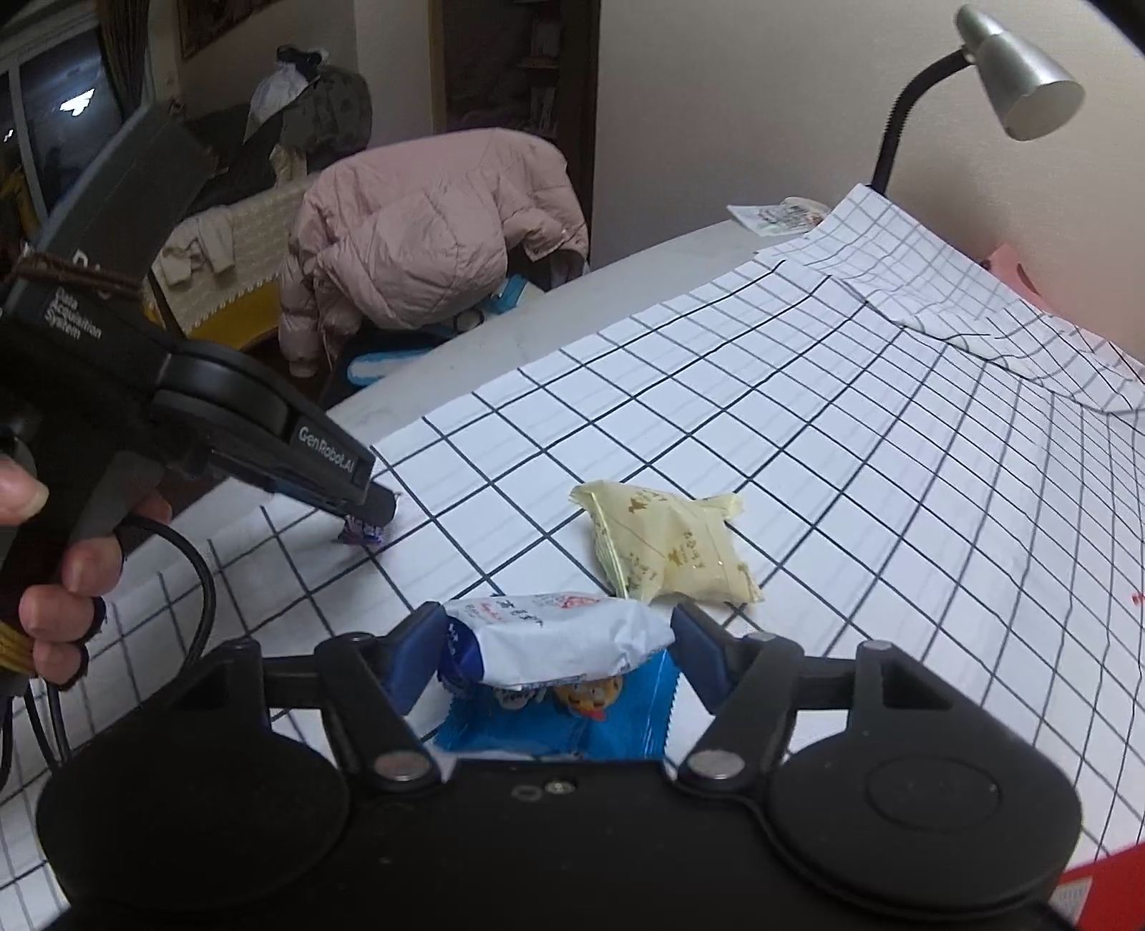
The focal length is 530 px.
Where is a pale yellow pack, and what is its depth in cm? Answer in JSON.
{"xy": [658, 541], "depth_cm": 22.8}
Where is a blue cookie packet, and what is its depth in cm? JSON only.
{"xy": [534, 725], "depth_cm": 18.2}
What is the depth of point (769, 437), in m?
0.325
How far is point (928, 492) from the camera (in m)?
0.295
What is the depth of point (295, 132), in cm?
129.5
